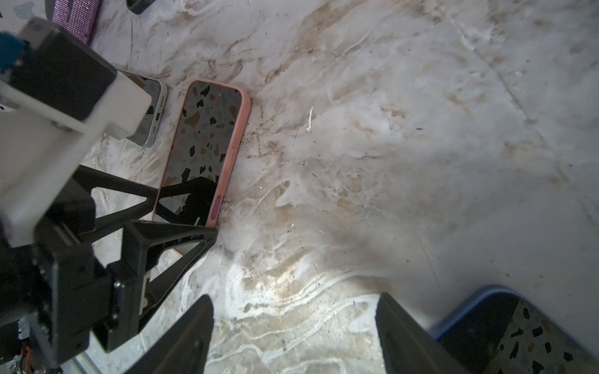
Please find the distance between the phone at 215,112 and the gripper's fingertips. Give it in cm. No need to be exact. Number only. 16
